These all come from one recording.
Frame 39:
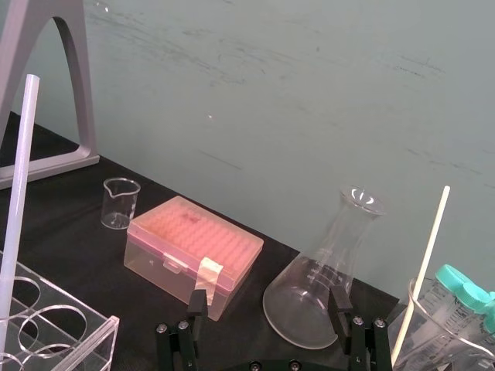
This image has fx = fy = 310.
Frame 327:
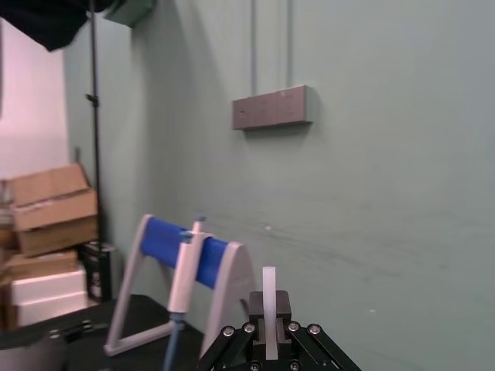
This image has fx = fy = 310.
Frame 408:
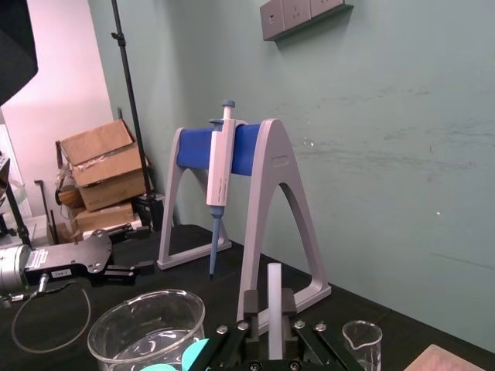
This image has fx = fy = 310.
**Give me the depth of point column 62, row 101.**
2262mm from the camera.

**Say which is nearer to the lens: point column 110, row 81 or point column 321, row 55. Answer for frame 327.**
Point column 321, row 55, by the look of it.

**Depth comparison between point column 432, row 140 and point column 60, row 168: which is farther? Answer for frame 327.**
Point column 60, row 168 is farther.

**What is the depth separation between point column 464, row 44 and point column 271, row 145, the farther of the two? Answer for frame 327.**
My estimate is 327mm.

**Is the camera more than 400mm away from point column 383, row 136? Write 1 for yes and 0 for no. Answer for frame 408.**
1

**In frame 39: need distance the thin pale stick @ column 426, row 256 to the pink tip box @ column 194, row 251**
Just about 215mm.

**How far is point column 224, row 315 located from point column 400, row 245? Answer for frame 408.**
Straight line: 438mm.

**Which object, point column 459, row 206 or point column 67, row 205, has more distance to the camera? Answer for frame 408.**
Point column 67, row 205 lies farther out.

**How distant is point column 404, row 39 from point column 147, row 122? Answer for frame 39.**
Approximately 578mm.

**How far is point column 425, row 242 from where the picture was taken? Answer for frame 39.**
I'd estimate 622mm.

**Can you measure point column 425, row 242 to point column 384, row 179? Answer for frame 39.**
Approximately 158mm.

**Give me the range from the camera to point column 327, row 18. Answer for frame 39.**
557mm from the camera.

